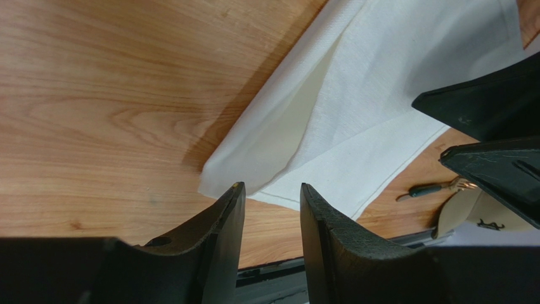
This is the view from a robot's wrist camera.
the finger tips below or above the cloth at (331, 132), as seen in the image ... Below.
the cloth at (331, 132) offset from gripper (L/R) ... Right by 4.5 centimeters.
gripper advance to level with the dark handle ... 14.0 centimeters.
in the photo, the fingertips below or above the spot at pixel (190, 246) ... Above.
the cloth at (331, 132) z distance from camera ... 21.5 centimeters.
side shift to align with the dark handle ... Right by 21.9 centimeters.
